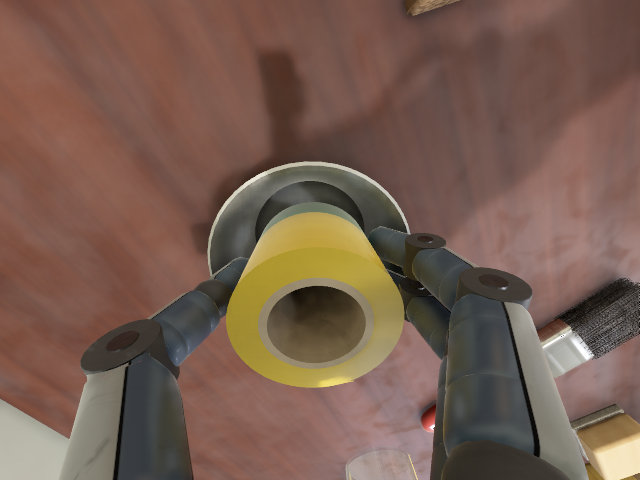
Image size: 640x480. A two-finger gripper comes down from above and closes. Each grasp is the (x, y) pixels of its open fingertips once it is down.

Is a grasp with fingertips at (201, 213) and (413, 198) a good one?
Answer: No

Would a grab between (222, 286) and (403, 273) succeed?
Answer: Yes

